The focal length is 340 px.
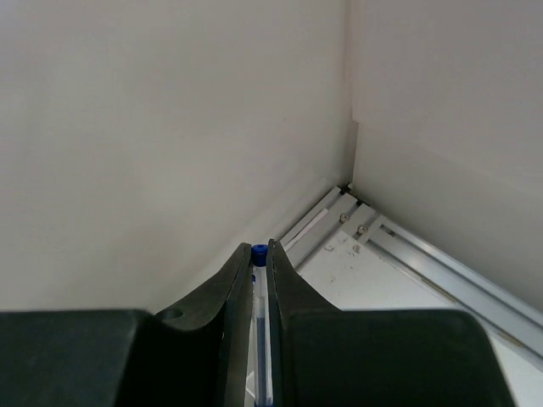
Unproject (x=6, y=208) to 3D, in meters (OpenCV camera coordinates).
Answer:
(-0.133, 0.001, 0.165)

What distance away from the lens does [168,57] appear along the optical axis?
0.599ft

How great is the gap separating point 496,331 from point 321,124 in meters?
0.287

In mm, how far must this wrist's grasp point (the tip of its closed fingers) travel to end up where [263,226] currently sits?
247

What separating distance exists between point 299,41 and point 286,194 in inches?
7.03

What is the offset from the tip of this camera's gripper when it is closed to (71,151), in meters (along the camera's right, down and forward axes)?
(-0.100, -0.048, 0.024)

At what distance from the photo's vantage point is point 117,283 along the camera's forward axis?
260 mm

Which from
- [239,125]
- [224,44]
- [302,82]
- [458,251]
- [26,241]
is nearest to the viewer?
[26,241]

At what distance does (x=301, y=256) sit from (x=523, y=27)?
311 millimetres

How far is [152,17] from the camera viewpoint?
0.164 m

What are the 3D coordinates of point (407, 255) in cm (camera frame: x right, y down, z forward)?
(16.9, 6.2, 42.0)

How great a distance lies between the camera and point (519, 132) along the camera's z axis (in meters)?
0.252

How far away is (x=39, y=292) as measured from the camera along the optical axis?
8.22 inches

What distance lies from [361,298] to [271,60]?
271 mm

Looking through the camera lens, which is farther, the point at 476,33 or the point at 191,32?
the point at 476,33

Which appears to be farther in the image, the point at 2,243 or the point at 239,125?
the point at 239,125

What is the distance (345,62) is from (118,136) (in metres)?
0.225

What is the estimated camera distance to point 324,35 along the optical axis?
27.0 cm

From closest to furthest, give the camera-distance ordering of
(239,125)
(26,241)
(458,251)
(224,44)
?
(26,241) → (224,44) → (239,125) → (458,251)

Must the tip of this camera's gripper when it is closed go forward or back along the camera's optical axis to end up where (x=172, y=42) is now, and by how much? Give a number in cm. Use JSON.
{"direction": "forward", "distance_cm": 3.1}

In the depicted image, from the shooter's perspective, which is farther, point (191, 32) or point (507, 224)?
point (507, 224)

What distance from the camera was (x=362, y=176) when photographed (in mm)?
463

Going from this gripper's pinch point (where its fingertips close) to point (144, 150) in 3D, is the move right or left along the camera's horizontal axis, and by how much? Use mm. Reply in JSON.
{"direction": "left", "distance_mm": 74}

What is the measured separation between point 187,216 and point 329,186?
258 millimetres

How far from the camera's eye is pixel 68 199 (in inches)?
7.38

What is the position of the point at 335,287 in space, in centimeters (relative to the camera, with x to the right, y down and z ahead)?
(7.3, 9.5, 39.2)

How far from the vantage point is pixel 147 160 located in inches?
8.37
